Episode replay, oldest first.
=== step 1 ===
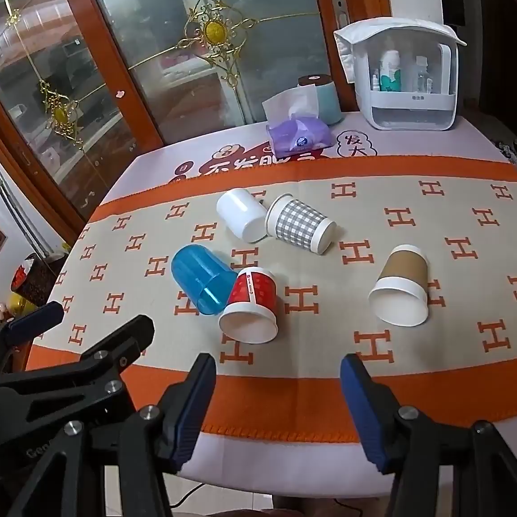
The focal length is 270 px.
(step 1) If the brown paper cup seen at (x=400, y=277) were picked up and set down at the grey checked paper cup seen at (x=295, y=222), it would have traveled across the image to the left.
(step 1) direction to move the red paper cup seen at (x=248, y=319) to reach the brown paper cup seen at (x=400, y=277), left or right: right
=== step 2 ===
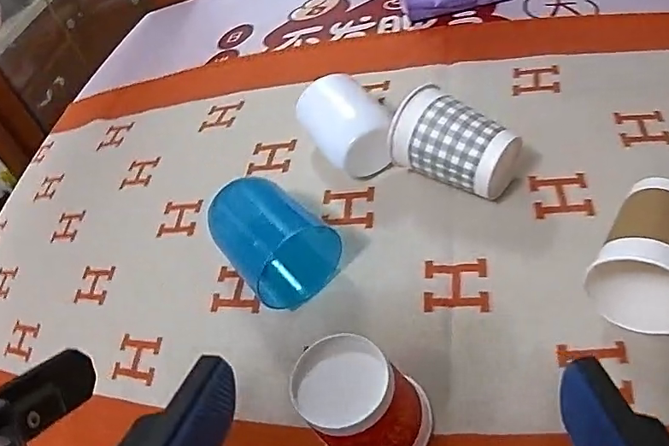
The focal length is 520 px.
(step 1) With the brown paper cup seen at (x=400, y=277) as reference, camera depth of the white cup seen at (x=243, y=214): farther.
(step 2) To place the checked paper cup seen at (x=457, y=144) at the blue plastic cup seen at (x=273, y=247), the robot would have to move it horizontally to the left in the image.
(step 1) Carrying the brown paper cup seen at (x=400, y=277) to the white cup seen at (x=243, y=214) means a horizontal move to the left in the frame.
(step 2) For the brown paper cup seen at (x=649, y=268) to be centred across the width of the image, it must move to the left.
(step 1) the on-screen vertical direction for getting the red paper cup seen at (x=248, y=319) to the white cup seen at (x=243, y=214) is up
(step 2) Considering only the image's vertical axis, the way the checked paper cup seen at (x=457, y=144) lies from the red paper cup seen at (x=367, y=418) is up.
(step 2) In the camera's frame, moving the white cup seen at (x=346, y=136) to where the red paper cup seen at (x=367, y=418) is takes 26mm right, 161mm down and 172mm back.
